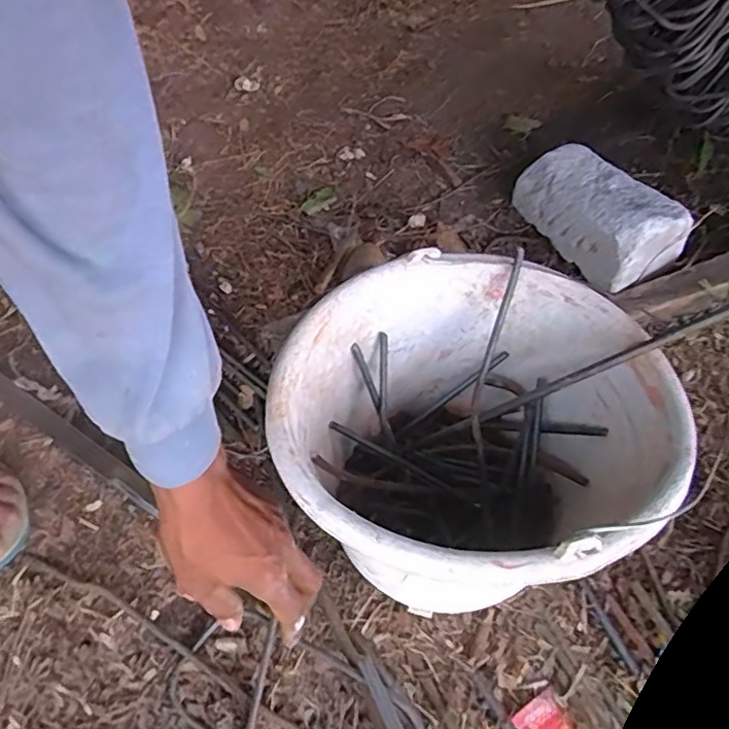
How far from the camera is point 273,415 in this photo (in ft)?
1.24

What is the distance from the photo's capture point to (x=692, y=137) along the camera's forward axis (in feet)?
2.52

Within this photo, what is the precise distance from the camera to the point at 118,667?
462 mm

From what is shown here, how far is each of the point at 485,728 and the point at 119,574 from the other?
0.32 metres

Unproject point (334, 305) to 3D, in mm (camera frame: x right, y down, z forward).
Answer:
(-23, -44, 446)

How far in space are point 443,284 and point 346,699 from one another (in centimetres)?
33.2

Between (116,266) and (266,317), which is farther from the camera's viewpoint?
(266,317)

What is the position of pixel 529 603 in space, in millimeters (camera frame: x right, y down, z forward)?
(140, 202, 504)

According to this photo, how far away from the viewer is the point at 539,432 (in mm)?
508

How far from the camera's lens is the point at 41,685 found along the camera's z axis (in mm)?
448

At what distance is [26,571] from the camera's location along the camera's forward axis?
1.601 feet

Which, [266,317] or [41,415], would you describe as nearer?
[41,415]

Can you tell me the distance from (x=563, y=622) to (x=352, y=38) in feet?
2.95

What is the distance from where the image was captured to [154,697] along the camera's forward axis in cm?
45.4

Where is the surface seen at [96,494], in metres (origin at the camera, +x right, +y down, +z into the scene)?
(-0.243, 0.118, 0.541)

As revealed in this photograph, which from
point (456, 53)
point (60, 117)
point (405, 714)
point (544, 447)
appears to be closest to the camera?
point (60, 117)

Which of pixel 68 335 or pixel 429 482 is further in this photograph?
pixel 429 482

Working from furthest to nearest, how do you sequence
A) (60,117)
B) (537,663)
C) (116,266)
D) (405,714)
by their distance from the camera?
(537,663), (405,714), (116,266), (60,117)

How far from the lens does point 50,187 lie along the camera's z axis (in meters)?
0.23

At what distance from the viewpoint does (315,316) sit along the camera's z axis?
437mm

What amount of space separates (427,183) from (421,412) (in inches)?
14.55

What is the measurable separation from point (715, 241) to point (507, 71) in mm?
447

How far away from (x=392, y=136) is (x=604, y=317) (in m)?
0.51
